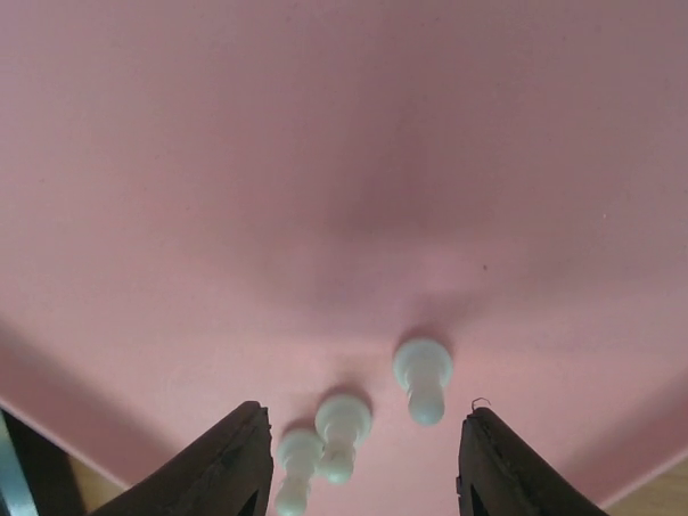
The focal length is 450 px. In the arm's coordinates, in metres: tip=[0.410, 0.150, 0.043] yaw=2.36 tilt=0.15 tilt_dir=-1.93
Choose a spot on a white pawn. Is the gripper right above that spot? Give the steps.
White pawn: pixel (424, 363)
Spot straight below the gripper: (377, 363)
Gap right in the image ≈ 0.012 m
Gap up in the image ≈ 0.003 m
Image right, in the arm's axes = (cos(yaw), sin(yaw)) = (cos(2.36), sin(2.36)) = (-0.710, 0.704)
Image up, in the arm's axes = (-sin(yaw), cos(yaw)) = (-0.704, -0.710)
Move = gap right × image right + gap up × image up = 0.012 × (-0.710, 0.704) + 0.003 × (-0.704, -0.710) = (-0.011, 0.006) m
New position = tip + move = (0.410, 0.150) + (-0.011, 0.006) = (0.399, 0.156) m
Distance to move = √((-0.011)² + 0.006²) = 0.013 m
Lined up (within 0.02 m)? 0.013 < 0.02, so yes
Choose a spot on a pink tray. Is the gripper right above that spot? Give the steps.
Pink tray: pixel (254, 190)
Spot straight below the gripper: (377, 363)
Gap right in the image ≈ -0.031 m
Gap up in the image ≈ 0.047 m
Image right, in the arm's axes = (cos(yaw), sin(yaw)) = (cos(2.36), sin(2.36)) = (-0.710, 0.704)
Image up, in the arm's axes = (-sin(yaw), cos(yaw)) = (-0.704, -0.710)
Move = gap right × image right + gap up × image up = -0.031 × (-0.710, 0.704) + 0.047 × (-0.704, -0.710) = (-0.011, -0.055) m
New position = tip + move = (0.410, 0.150) + (-0.011, -0.055) = (0.399, 0.095) m
Distance to move = √((-0.011)² + (-0.055)²) = 0.056 m
Lined up (within 0.02 m)? 0.056 ≥ 0.02, so no
